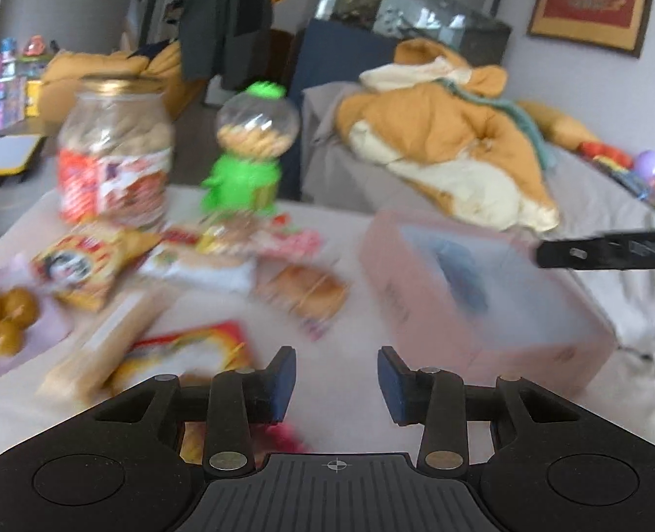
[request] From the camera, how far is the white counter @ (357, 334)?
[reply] 28.6 cm
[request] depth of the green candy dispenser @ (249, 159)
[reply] 36.4 cm
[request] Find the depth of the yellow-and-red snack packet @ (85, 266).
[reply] 22.2 cm
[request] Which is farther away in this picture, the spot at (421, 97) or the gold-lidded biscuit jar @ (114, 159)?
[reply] The spot at (421, 97)
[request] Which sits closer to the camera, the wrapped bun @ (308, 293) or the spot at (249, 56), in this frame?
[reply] The wrapped bun @ (308, 293)
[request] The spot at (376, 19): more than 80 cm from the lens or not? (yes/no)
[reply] Yes
